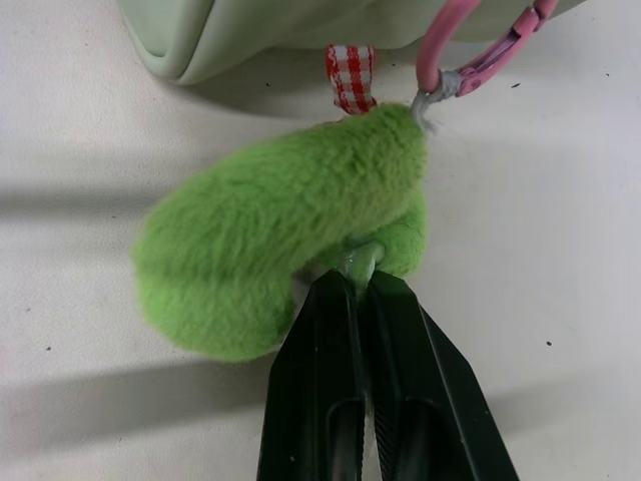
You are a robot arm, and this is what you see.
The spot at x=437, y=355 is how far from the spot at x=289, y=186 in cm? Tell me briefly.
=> Roughly 3.9 centimeters.
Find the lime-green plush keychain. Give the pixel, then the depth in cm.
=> x=270, y=257, 7.2 centimeters
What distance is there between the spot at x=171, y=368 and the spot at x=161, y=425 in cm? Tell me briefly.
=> ~1.3 centimeters
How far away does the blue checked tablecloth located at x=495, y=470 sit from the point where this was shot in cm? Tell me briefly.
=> I'd need a view that shows the blue checked tablecloth, and this one doesn't.
